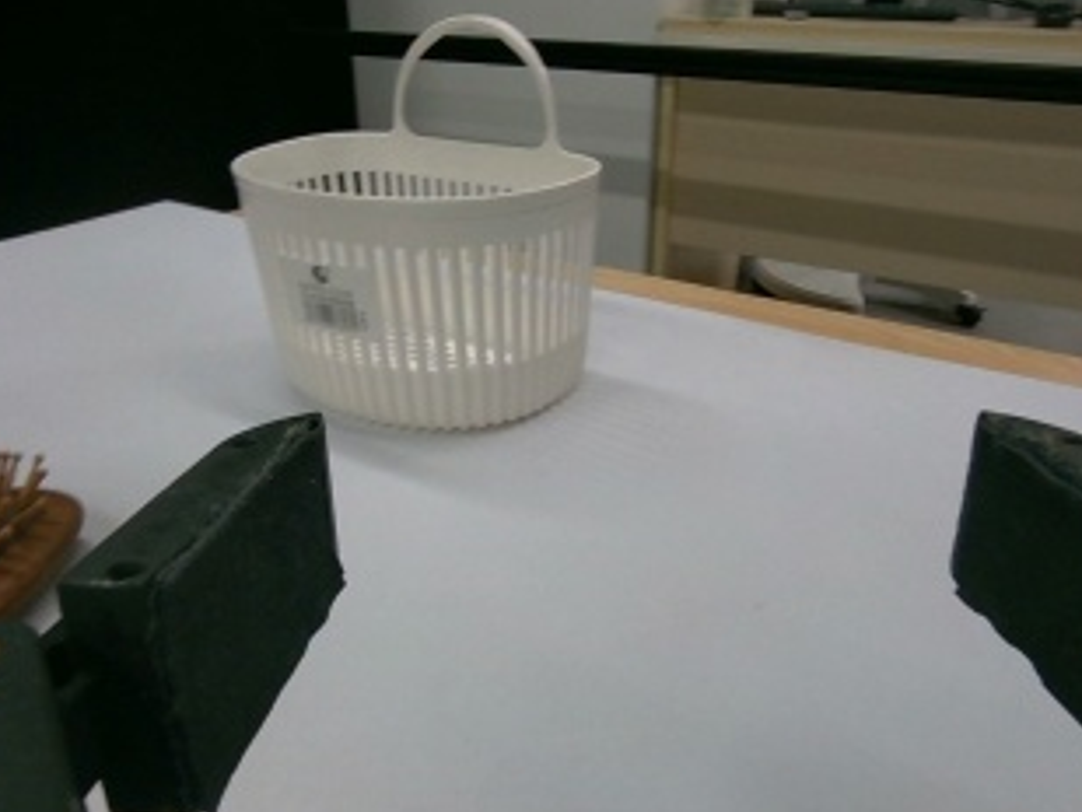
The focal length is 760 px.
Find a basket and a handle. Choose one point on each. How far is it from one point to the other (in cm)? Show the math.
Basket: pixel (425, 236), depth: about 27.4 cm
Handle: pixel (453, 26), depth: about 34.2 cm
Difference in the image plane: about 11.0 cm
Depth difference = 34.2 - 27.4 = 6.8 cm
Straight-line distance = sqrt(difference in the image plane^2 + depth difference^2) = sqrt(11.0^2 + 6.8^2) = 12.9 cm
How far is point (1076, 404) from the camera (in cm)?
35.3
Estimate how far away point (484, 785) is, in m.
0.18
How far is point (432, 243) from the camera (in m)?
0.28
